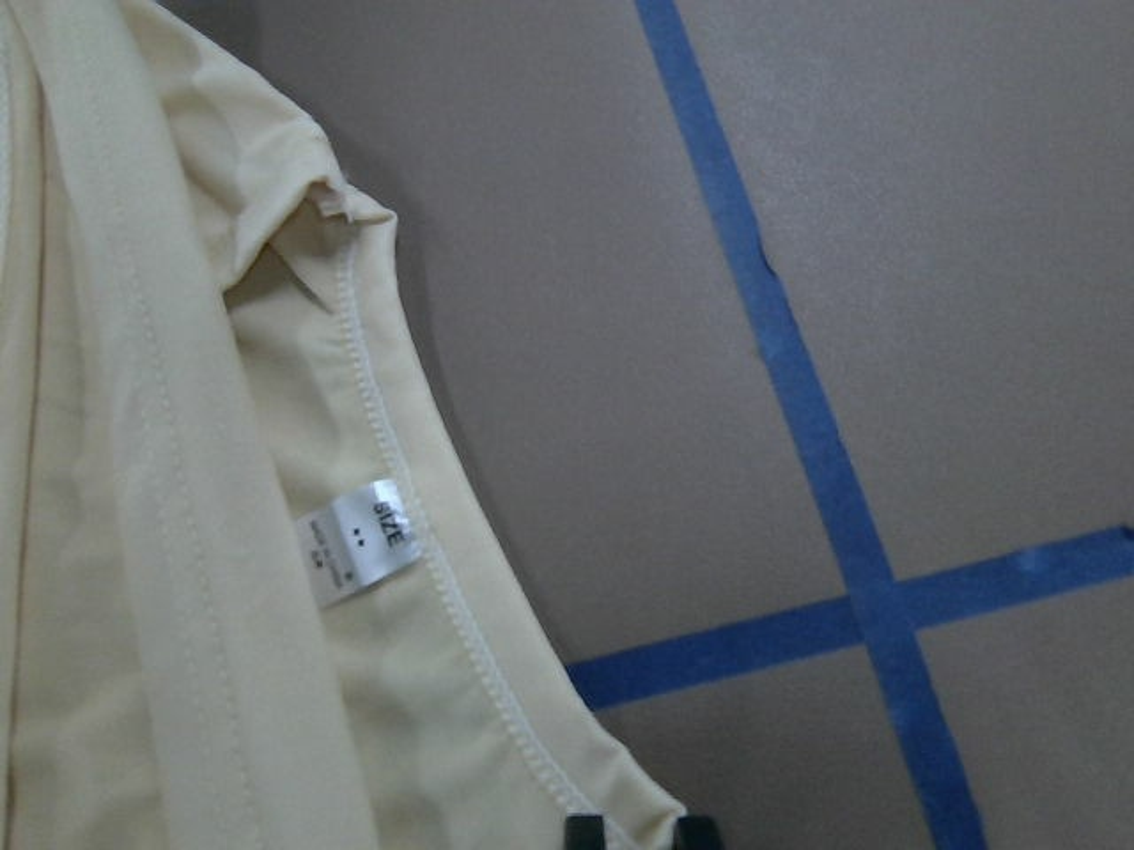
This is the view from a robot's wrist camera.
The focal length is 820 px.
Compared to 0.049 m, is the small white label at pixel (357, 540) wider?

No.

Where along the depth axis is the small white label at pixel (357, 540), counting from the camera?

About 183 mm.

